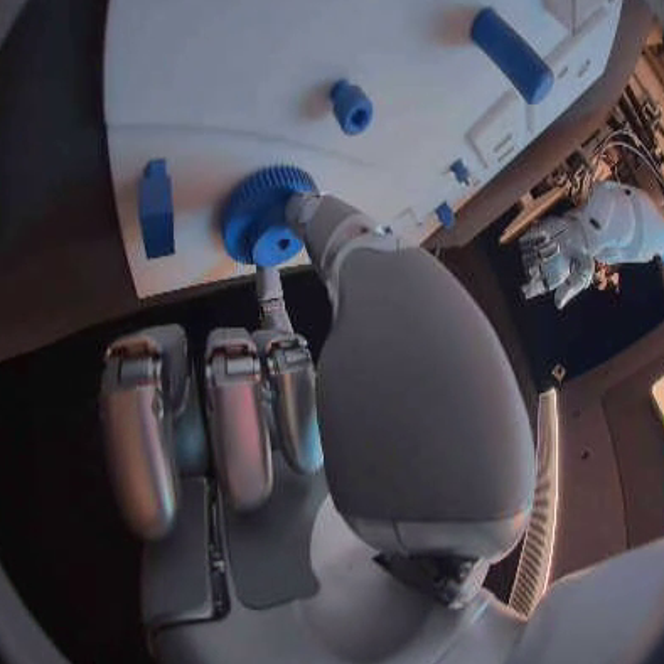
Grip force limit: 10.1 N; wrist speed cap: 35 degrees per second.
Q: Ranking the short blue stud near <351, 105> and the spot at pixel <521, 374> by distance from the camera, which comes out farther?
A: spot at pixel <521, 374>
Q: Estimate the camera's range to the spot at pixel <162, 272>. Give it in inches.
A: 4.7
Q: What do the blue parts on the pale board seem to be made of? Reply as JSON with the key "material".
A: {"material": "plastic"}
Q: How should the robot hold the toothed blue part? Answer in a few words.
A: Pinch it gently by its sides.
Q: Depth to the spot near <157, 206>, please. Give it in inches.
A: 2.3
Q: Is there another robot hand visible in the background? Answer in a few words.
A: Yes, on the right.
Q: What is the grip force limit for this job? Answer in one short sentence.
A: The grip force limit is 10.1 N.
